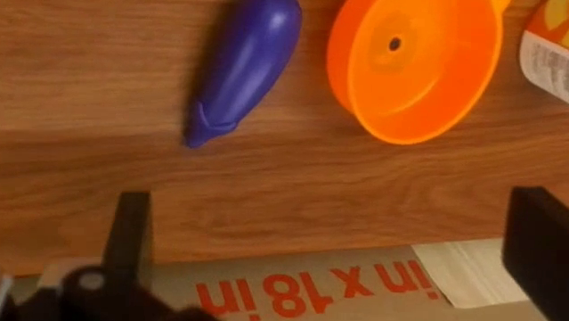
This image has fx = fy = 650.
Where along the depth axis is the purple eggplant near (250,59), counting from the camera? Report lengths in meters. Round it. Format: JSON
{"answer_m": 0.28}
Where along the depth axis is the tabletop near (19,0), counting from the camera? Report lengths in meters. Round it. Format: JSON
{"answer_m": 0.26}
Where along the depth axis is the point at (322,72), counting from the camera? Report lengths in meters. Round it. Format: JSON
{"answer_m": 0.33}
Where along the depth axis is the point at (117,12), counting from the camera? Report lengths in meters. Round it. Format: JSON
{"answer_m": 0.28}
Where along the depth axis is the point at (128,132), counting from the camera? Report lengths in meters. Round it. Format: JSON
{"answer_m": 0.31}
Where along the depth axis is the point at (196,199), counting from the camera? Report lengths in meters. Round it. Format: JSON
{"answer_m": 0.34}
